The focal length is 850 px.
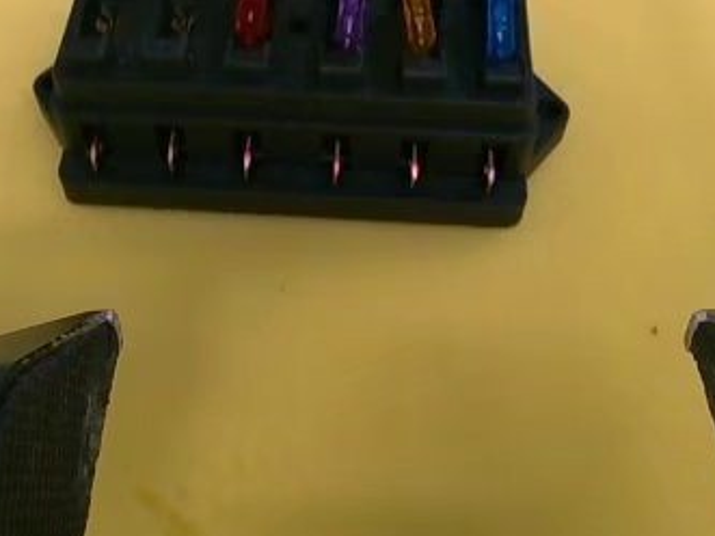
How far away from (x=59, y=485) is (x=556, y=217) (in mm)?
123

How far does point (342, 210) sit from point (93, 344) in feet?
0.274

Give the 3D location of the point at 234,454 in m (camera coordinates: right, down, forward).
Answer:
(-0.022, 0.033, 0.150)

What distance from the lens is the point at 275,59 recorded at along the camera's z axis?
0.160 meters

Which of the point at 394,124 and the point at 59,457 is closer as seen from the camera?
the point at 59,457

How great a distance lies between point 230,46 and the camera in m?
0.160

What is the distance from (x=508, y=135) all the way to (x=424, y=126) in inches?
0.62

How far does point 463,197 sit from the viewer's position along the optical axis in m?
0.167

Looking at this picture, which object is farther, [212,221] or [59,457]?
[212,221]

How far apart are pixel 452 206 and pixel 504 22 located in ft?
0.118

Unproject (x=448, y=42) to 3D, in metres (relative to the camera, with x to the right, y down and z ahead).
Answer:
(0.017, -0.043, 0.162)

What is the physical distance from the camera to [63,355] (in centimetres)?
8.4

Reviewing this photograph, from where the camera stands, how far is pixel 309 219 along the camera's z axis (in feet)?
0.577

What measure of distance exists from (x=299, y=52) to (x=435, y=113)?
2.8 cm

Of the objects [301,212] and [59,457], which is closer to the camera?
[59,457]

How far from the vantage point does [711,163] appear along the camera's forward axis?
0.599ft

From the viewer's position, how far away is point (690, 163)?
18.3cm

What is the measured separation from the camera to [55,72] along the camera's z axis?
0.159 m

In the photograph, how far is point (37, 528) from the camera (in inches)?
2.94

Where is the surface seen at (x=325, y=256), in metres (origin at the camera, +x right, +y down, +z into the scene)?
(-0.007, -0.003, 0.172)
